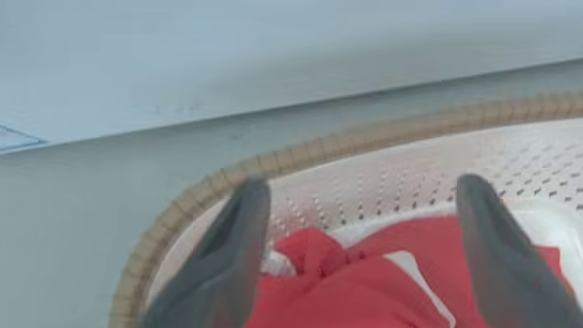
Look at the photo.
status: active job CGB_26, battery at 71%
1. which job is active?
The active job is CGB_26.
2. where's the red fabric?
in the white basket
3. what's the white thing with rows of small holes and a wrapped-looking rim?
a basket
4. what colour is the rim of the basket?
The rim is tan.
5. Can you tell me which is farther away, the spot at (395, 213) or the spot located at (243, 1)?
the spot at (395, 213)
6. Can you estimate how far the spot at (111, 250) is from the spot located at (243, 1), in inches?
9.3 inches
